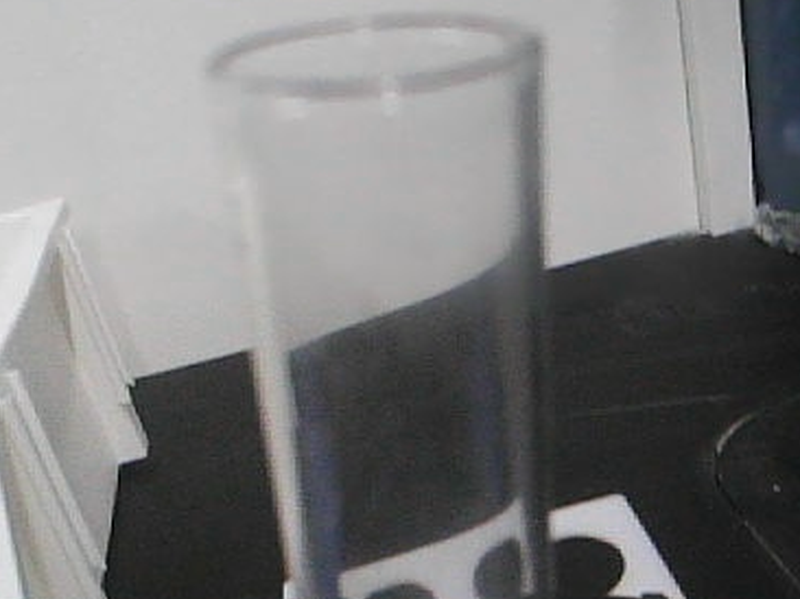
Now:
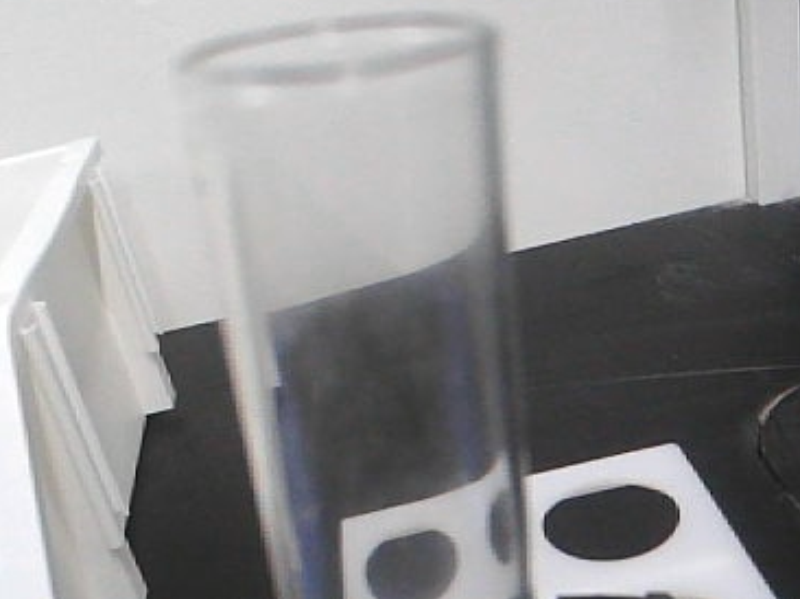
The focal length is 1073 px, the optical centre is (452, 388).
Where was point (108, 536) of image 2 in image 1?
[87, 591]
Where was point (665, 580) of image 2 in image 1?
out of view
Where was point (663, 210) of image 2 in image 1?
[620, 245]
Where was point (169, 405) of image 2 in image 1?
[142, 453]
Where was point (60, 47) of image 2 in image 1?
[25, 107]
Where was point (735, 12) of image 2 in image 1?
[680, 53]
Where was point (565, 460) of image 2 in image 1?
hidden
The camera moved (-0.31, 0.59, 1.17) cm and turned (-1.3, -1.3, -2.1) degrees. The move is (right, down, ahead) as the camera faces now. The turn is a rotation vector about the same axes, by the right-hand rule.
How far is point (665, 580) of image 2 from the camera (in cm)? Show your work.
Match in image 1: out of view, so can't triangulate
Estimated depth ~ 30.6 cm
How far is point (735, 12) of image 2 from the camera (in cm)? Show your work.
Match in image 1: (680, 53)
Lens distortion: small
With the camera's turn undone = (680, 53) rotated by (1.3, 1.3, 2.1) degrees = (720, 33)
Parallax in y = 33 - 12 = 21 px
Pixels from centre = 33 - 388 = -355 px
Depth = (focal length * move down - pixels from centre * move ahead) / parallax = (1073 * 0.59 - (-355) * 1.17) / 21 = (633.07 - (-415.35)) / 21 = 1048.42 / 21 = 49.9 cm
